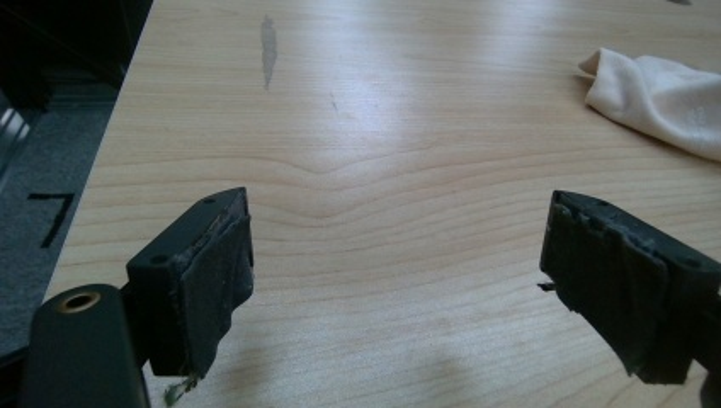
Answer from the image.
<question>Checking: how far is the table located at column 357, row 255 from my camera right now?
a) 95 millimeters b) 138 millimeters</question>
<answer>b</answer>
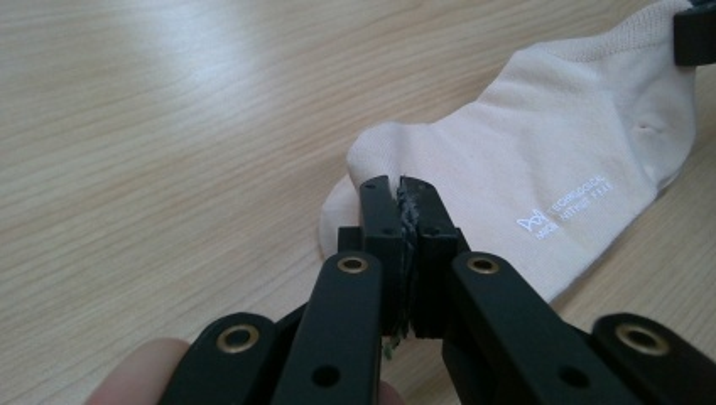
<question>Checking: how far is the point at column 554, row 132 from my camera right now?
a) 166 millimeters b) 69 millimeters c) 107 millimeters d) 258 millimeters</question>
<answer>a</answer>
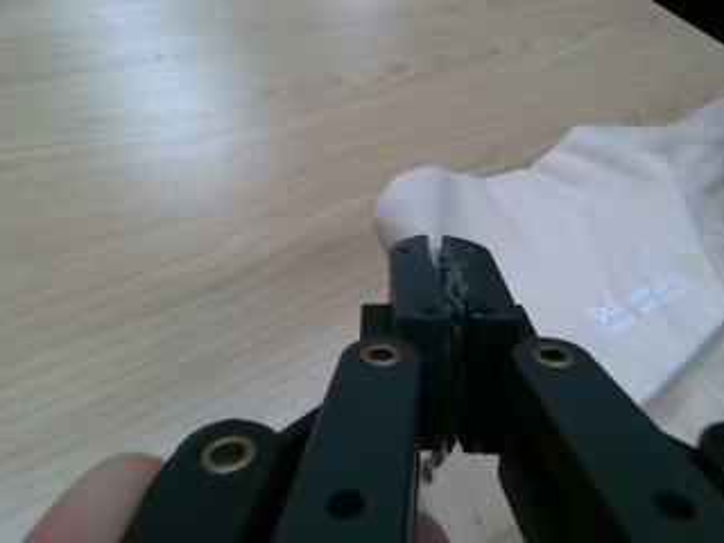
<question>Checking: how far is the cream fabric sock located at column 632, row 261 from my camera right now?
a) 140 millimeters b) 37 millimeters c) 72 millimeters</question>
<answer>a</answer>
